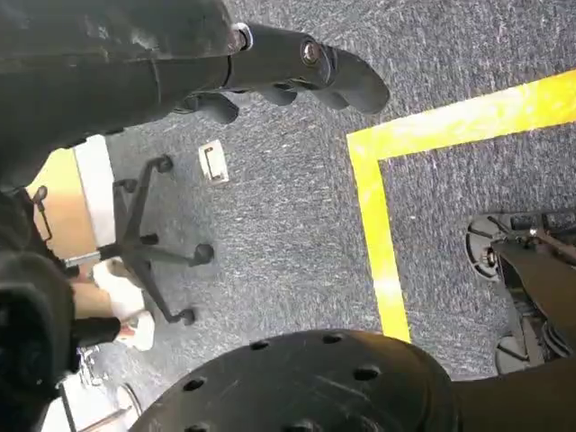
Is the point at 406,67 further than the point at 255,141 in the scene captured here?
No

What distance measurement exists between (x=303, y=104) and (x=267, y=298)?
52.6cm

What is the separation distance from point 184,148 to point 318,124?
1.772 feet

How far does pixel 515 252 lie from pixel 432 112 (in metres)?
0.272

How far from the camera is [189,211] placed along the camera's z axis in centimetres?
123.1

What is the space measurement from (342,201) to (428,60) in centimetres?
30.5

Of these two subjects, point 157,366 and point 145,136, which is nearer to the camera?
point 145,136

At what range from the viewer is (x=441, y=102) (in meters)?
0.596

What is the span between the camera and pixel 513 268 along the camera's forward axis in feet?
1.246

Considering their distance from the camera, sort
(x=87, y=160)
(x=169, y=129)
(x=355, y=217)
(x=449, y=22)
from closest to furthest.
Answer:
1. (x=449, y=22)
2. (x=355, y=217)
3. (x=169, y=129)
4. (x=87, y=160)

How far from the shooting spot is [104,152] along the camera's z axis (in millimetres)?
1602

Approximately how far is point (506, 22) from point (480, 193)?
9.42 inches

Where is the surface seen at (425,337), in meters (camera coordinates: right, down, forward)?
(0.256, 0.228, 0.716)

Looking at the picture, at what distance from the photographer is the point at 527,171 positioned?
53.3cm

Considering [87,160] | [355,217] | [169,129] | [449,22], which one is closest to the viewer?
[449,22]

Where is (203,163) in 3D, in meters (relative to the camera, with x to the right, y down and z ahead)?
(-0.242, -0.152, 1.113)

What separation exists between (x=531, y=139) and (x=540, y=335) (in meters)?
0.360

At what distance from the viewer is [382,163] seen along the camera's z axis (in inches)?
27.28

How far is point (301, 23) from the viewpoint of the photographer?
750mm

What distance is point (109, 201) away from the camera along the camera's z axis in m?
1.625

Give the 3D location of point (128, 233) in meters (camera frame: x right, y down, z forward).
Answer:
(-0.577, 0.063, 1.392)

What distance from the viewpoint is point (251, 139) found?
941mm

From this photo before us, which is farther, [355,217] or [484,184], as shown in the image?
[355,217]
